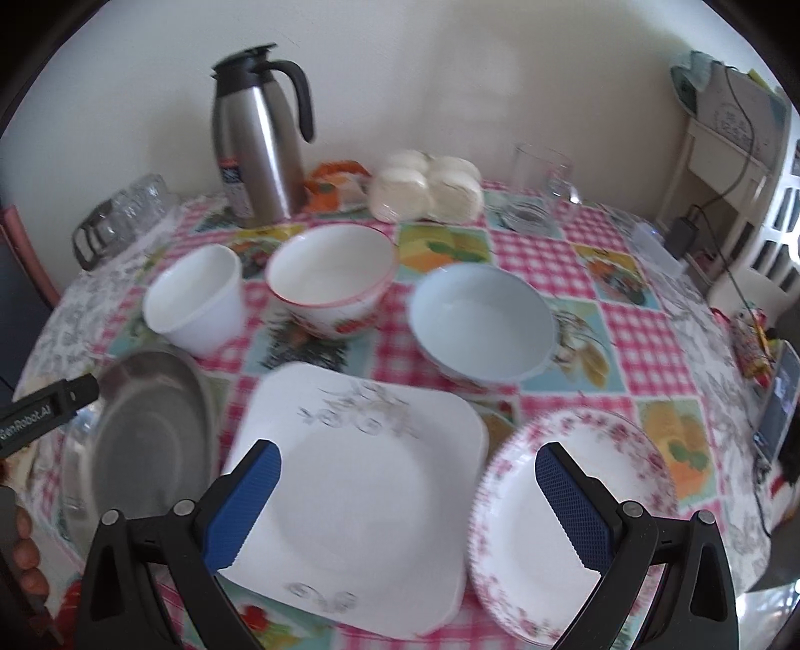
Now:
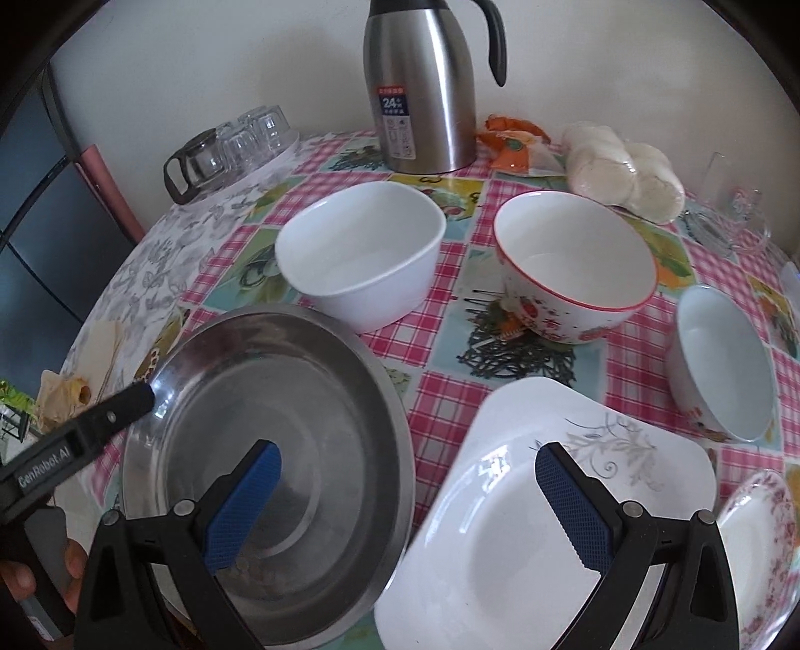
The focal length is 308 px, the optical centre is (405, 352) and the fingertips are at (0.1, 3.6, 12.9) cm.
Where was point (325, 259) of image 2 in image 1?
[180, 308]
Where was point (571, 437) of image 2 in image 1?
[329, 403]
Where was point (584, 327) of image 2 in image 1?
[328, 322]
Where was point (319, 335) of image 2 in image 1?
[174, 362]
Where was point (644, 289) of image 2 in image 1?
[377, 283]
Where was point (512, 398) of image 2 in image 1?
[277, 382]
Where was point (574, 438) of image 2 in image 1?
[332, 404]
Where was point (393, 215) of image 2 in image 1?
[215, 270]
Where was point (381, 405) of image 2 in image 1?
[203, 399]
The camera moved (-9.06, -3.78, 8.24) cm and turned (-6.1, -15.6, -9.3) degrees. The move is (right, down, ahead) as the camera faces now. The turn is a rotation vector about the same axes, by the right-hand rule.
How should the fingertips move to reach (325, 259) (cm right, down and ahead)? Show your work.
Match in image 1: (180, 308)
Lens distortion: too large to triangulate
Depth ≈ 24.0 cm
Right of the camera ≈ -6.6 cm
Down from the camera ≈ -7.7 cm
From the fingertips = (right, down, depth) - fingertips = (-6.6, -7.7, 24.0) - (0.1, 3.6, 12.9) = (-6.7, -11.3, 11.1) cm
Between the fingers? no
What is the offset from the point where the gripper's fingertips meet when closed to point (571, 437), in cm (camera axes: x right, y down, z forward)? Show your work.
Match in image 1: (329, 403)
Lens distortion: too large to triangulate
Depth ≈ 14.9 cm
Right of the camera ≈ 9.3 cm
Down from the camera ≈ 4.7 cm
From the fingertips = (right, down, depth) - fingertips = (9.3, 4.7, 14.9) - (0.1, 3.6, 12.9) = (9.2, 1.1, 2.0) cm
Between the fingers? no
